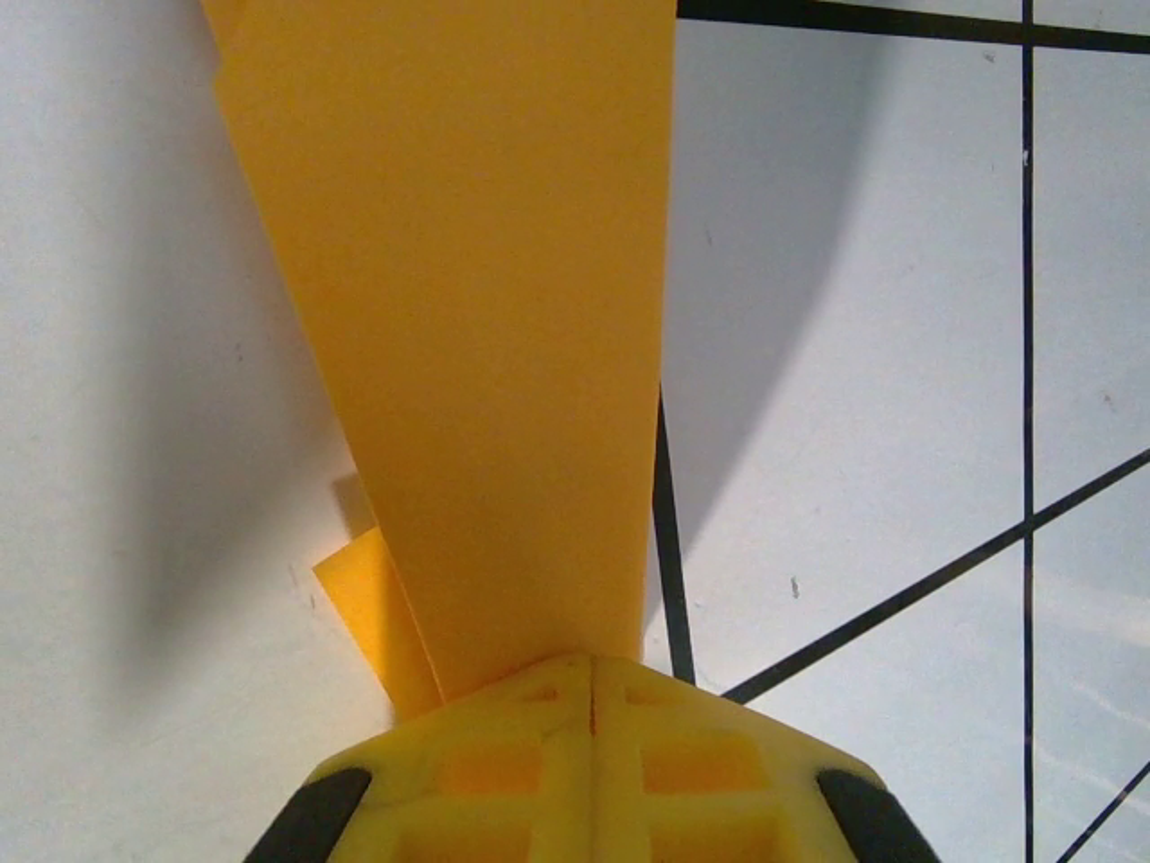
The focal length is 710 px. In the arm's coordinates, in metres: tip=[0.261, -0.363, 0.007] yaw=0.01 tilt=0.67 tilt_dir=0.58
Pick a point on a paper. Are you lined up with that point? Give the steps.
Paper: pixel (486, 324)
Going straight down, the gripper lands at: (574, 688)
Gap right in the picture ≈ -0.019 m
Gap up in the picture ≈ 0.048 m
Picture right, in the arm's axes = (cos(yaw), sin(yaw)) = (cos(0.01), sin(0.01)) = (1.000, 0.010)
Picture up, in the arm's axes = (-sin(yaw), cos(yaw)) = (-0.010, 1.000)
Move = gap right × picture right + gap up × picture up = -0.019 × (1.000, 0.010) + 0.048 × (-0.010, 1.000) = (-0.019, 0.048) m
New position = tip + move = (0.261, -0.363) + (-0.019, 0.048) = (0.242, -0.315) m
Length of the move = √((-0.019)² + 0.048²) = 0.052 m
Lined up (within 0.02 m)? 0.052 ≥ 0.02, so no
